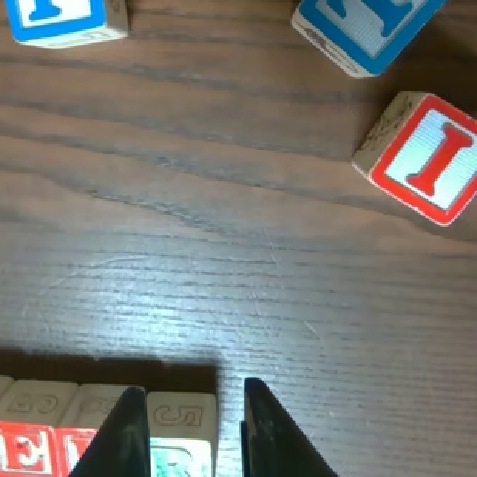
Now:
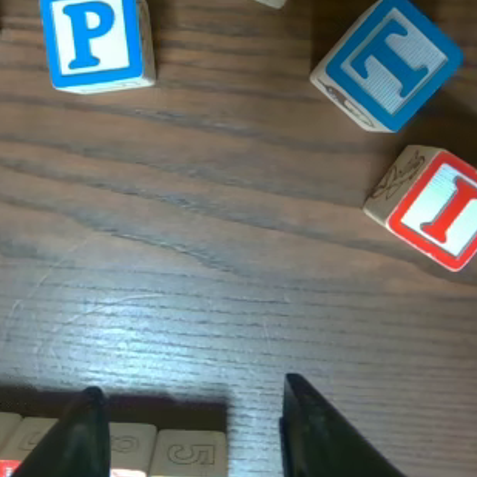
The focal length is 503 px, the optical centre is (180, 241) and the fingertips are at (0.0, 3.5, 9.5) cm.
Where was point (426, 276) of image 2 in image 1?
[420, 233]
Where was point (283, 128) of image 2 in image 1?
[263, 78]
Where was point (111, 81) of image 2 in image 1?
[75, 32]
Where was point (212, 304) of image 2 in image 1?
[197, 265]
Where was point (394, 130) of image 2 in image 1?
[376, 74]
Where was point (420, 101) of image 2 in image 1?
[404, 40]
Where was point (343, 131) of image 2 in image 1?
[329, 79]
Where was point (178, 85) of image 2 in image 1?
[152, 36]
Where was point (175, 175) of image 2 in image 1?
[153, 132]
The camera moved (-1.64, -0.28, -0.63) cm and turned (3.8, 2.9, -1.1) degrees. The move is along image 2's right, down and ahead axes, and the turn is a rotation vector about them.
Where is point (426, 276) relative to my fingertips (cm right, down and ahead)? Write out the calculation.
Match in image 1: (420, 233)
Lens distortion: small
Corrected for the turn = (420, 233) rotated by (-3.8, -2.9, 1.1) degrees = (390, 270)
Disparity in x = 390 - 426 = -36 px
Pixels from centre = 390 - 180 = 210 px
Depth = (focal length · move right - pixels from centre · move ahead) / disparity = (503 · (-1.64) - 210 · (-0.63)) / (-36) = (-824.92 - (-132.3)) / (-36) = -692.62 / (-36) = 19.2 cm
Right of the camera = (x - centre x) · depth / focal length = (426 - 180) · 19.2 / 503 = 9.4 cm
Down from the camera = (y - centre y) · depth / focal length = (276 - 241) · 19.2 / 503 = 1.3 cm
From the fingertips = (right, down, depth) - fingertips = (9.4, 1.3, 19.2) - (0.0, 3.5, 9.5) = (9.4, -2.2, 9.7) cm
Would the fingertips close on that exact spot? no
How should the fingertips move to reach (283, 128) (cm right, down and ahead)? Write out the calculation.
Match in image 1: (263, 78)
Lens distortion: small
Corrected for the turn = (263, 78) rotated by (-3.8, -2.9, 1.1) degrees = (238, 116)
Disparity in x = 238 - 283 = -45 px
Pixels from centre = 238 - 180 = 58 px
Depth = (focal length · move right - pixels from centre · move ahead) / disparity = (503 · (-1.64) - 58 · (-0.63)) / (-45) = (-824.92 - (-36.54)) / (-45) = -788.38 / (-45) = 17.5 cm
Right of the camera = (x - centre x) · depth / focal length = (283 - 180) · 17.5 / 503 = 3.6 cm
Down from the camera = (y - centre y) · depth / focal length = (128 - 241) · 17.5 / 503 = -3.9 cm
From the fingertips = (right, down, depth) - fingertips = (3.6, -3.9, 17.5) - (0.0, 3.5, 9.5) = (3.6, -7.4, 8.0) cm
Would the fingertips close on that exact spot? no
